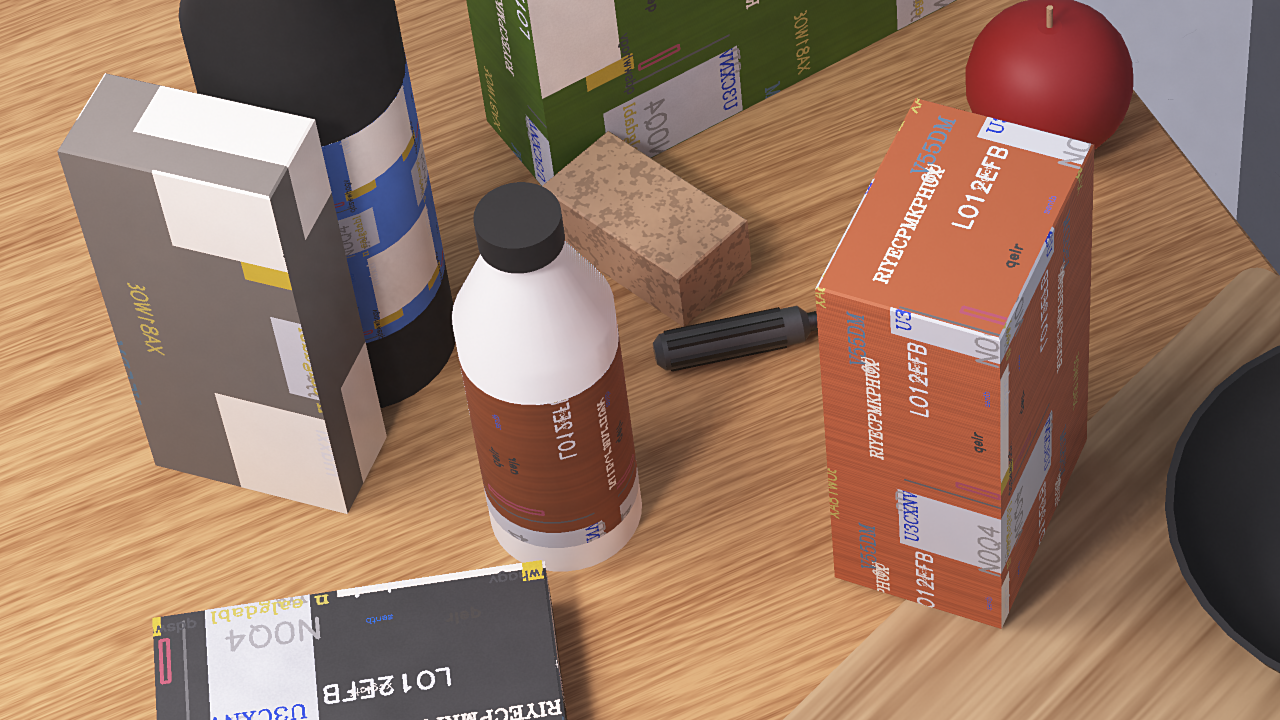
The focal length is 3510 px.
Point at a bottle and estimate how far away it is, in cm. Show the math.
Position in the image: (545, 387)
Endpoints: (465, 388), (622, 365)
Size in the image = sqrt((622 - 465)^2 + (388 - 365)^2) = 159 px
Actual size ≈ 5.6 cm
Depth = focal length * actual size / size in the image = 3510 * 5.6 / 159 = 123.6 cm
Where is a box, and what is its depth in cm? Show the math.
Position in the image: (650, 228)
Endpoints: (561, 170), (731, 284)
Size in the image = sqrt((731 - 561)^2 + (284 - 170)^2) = 205 px
Actual size ≈ 8.1 cm
Depth = focal length * actual size / size in the image = 3510 * 8.1 / 205 = 138.7 cm
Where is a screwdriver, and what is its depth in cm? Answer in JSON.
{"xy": [733, 337], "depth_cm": 134.8}
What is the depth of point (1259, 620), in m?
1.246
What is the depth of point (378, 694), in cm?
124.0
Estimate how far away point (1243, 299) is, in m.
1.354
